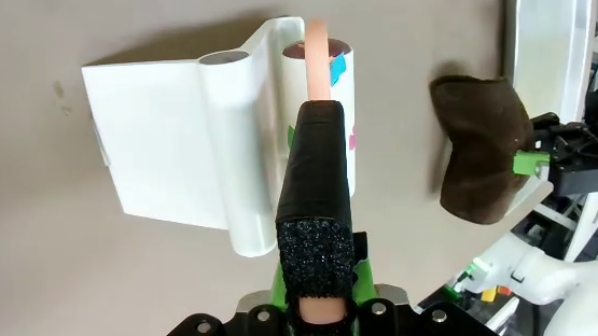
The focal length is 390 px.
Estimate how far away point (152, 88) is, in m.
0.194
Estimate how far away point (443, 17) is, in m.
0.346
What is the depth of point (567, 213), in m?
1.709
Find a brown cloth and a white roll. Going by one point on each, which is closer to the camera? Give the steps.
Brown cloth: pixel (483, 115), depth ≈ 34.0 cm
White roll: pixel (228, 81), depth ≈ 16.2 cm
Depths: 16.2 < 34.0
Answer: white roll
